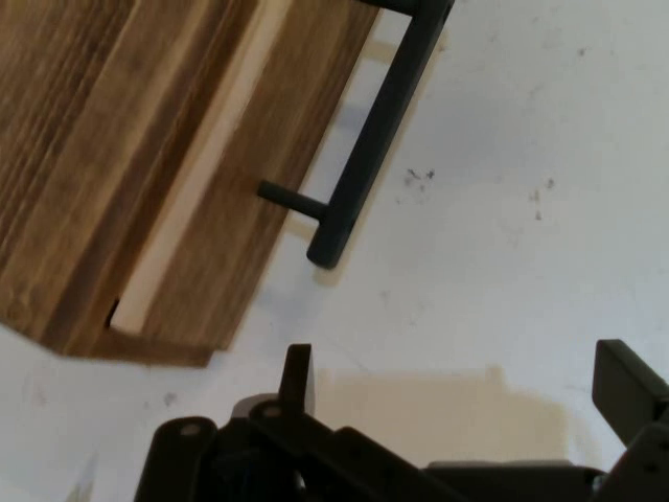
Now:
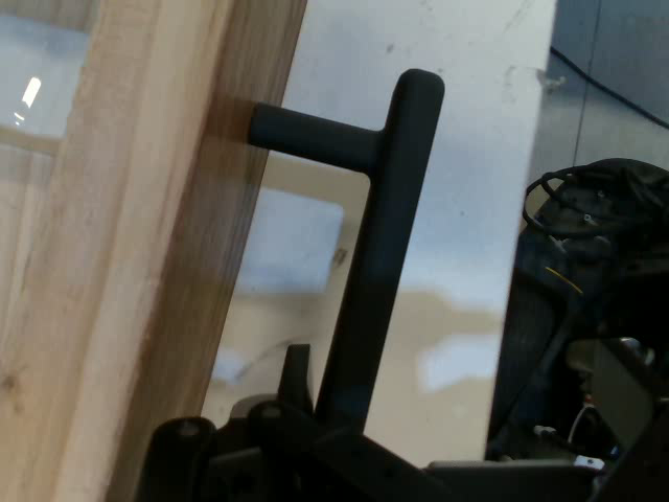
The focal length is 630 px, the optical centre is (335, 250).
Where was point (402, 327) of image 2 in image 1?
out of view
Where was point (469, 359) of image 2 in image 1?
out of view
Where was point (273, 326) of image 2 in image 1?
out of view
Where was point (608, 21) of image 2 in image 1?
out of view
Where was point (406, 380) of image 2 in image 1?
out of view
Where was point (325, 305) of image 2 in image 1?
out of view
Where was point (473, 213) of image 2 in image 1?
out of view
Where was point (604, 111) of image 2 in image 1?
out of view
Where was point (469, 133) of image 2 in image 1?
out of view
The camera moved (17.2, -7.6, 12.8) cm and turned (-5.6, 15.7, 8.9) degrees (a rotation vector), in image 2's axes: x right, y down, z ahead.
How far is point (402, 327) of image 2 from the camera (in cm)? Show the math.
In image 1: out of view, so can't triangulate
Depth by eye ≈ 25.1 cm
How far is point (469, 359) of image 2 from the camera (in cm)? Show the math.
In image 1: out of view, so can't triangulate
Depth by eye ≈ 25.1 cm
